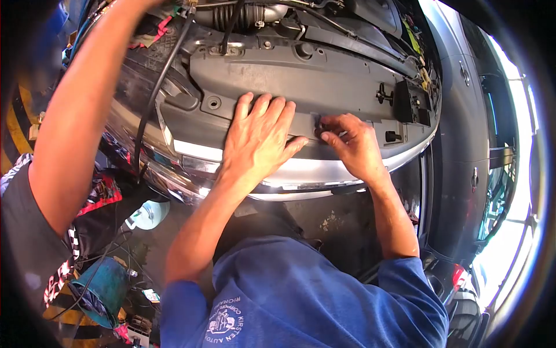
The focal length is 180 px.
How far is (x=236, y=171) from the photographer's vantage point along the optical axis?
24.7 centimetres

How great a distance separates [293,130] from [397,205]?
228mm

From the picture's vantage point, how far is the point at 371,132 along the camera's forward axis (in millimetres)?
243

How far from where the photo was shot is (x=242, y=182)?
245mm

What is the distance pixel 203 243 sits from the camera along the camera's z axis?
24.6cm

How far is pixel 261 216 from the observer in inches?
25.60

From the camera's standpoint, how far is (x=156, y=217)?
81.7 centimetres

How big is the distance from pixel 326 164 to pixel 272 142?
0.21 metres

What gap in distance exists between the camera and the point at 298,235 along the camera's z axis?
1.767 ft

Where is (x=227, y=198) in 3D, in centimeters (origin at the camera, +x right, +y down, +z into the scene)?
(-6.3, 3.4, 24.4)

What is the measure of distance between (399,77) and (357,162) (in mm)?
419

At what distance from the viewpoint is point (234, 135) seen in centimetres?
24.2

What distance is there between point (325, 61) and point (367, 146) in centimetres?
20.3

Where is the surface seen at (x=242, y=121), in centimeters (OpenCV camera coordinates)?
(-4.2, -7.3, 24.0)

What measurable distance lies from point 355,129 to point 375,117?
239 millimetres

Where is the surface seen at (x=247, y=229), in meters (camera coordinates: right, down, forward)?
(-0.083, 0.185, 0.563)

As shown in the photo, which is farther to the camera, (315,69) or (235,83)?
(315,69)

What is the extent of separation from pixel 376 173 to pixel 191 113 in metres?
0.30

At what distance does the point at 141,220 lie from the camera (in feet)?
2.43
